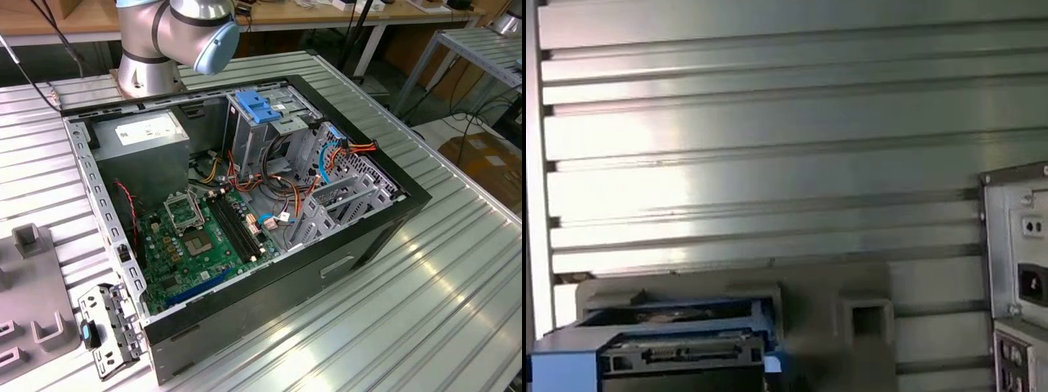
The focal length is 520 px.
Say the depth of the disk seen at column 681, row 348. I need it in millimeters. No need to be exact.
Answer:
213 millimeters.
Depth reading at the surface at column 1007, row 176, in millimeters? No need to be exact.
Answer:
336 millimeters.
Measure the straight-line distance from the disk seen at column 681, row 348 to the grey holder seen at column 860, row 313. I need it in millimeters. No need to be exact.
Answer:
165 millimeters.
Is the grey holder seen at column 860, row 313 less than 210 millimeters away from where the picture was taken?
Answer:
No.
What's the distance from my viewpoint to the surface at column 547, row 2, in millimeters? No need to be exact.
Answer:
363 millimeters.
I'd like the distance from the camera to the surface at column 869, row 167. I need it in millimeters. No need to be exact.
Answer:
376 millimeters.
